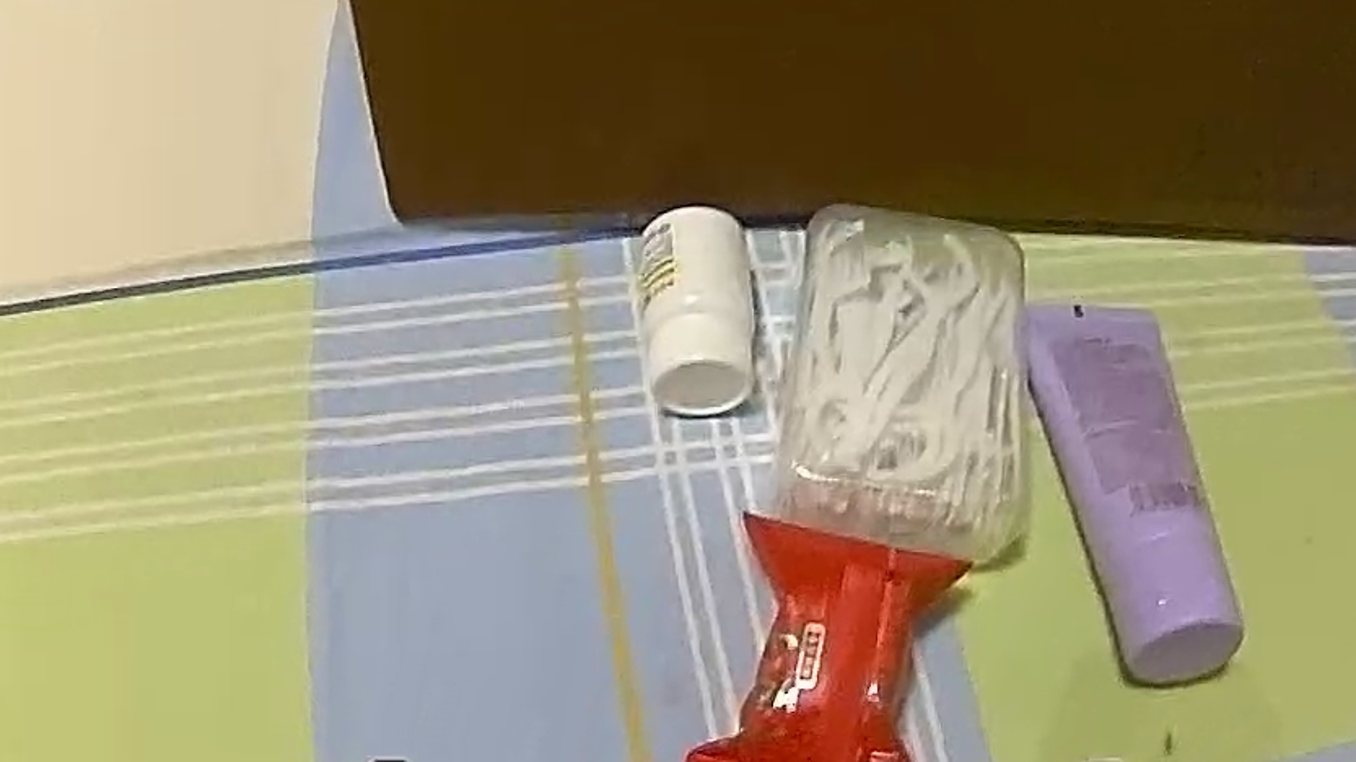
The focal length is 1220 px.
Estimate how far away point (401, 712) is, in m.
0.26
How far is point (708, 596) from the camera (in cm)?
27.8
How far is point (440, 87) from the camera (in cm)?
27.4
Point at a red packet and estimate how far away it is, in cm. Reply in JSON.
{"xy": [821, 676], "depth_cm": 23.9}
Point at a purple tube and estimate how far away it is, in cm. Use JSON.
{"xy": [1133, 469], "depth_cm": 27.7}
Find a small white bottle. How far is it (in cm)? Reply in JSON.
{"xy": [692, 310], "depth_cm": 28.8}
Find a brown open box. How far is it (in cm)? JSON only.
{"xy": [944, 54], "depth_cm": 27.7}
